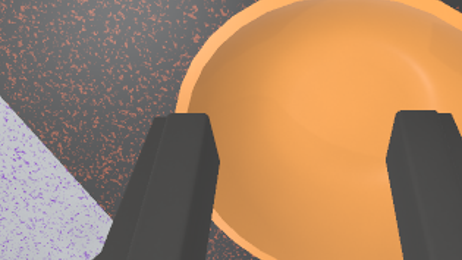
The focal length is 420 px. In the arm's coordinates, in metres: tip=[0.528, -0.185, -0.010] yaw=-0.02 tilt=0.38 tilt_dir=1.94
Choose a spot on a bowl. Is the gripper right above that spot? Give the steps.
Bowl: pixel (333, 119)
Where the gripper would land: (315, 83)
Gap right in the picture ~ 0.005 m
Gap up in the picture ~ -0.012 m
Picture right, in the arm's axes = (cos(yaw), sin(yaw)) = (cos(-0.02), sin(-0.02)) = (1.000, -0.020)
Picture up, in the arm's axes = (-sin(yaw), cos(yaw)) = (0.020, 1.000)
Move = gap right * picture right + gap up * picture up = 0.005 * (1.000, -0.020) + (-0.012) * (0.020, 1.000) = (0.005, -0.012) m
New position = tip + move = (0.528, -0.185) + (0.005, -0.012) = (0.533, -0.197) m
Distance to move = sqrt(0.005**2 + (-0.012)**2) = 0.013 m
Lined up (within 0.02 m)? 0.013 < 0.02, so yes
